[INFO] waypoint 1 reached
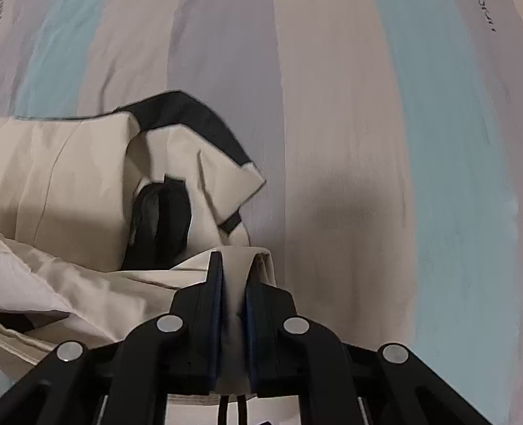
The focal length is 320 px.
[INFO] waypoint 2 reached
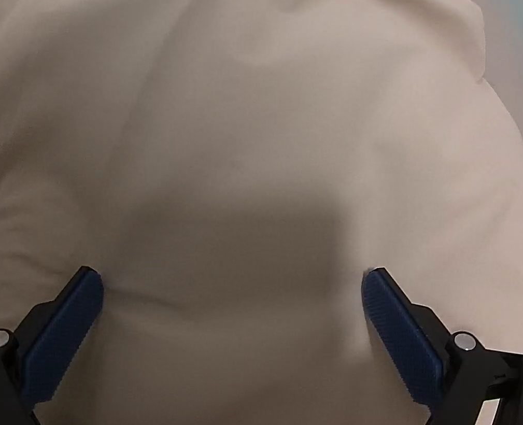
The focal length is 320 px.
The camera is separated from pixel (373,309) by 11.5 cm.
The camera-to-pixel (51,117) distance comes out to 12.1 cm.
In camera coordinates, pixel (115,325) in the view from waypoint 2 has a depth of 11.1 cm.
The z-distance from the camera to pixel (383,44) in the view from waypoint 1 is 33.8 cm.
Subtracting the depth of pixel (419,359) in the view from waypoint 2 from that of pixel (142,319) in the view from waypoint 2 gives 3.6 cm.
